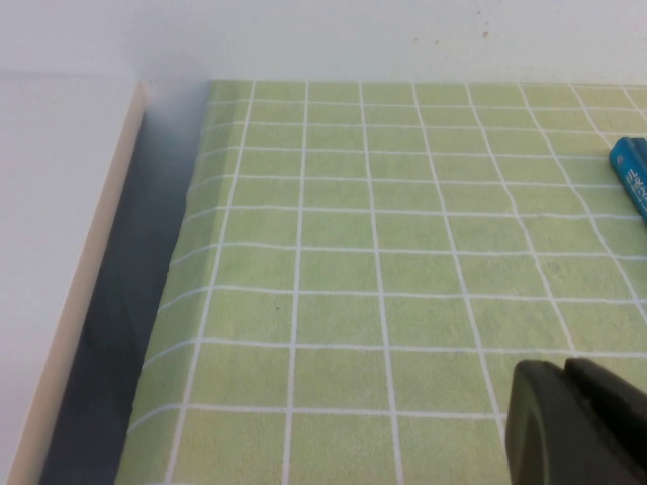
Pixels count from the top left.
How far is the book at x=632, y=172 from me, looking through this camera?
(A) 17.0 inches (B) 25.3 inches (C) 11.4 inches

(A)

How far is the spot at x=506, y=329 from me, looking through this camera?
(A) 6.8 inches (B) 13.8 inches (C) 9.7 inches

(B)

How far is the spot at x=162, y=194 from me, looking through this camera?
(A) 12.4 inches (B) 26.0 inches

(B)

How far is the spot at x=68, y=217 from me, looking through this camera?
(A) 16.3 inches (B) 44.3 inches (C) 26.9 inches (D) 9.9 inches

(A)

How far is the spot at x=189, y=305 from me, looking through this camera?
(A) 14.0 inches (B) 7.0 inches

(A)

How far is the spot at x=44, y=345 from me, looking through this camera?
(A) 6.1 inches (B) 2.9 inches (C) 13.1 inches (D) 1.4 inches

(C)

